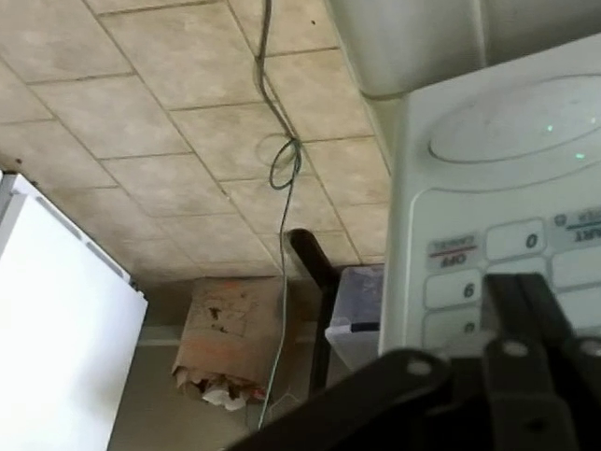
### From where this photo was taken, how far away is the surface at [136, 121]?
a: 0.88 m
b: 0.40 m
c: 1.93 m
c

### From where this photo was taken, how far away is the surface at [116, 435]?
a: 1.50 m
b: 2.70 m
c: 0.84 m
b

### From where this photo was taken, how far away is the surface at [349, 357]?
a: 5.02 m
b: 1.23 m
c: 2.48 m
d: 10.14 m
c

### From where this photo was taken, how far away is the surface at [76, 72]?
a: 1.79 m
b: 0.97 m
a

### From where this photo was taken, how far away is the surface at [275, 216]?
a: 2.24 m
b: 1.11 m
a

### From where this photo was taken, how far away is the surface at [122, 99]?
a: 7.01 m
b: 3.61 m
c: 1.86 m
c

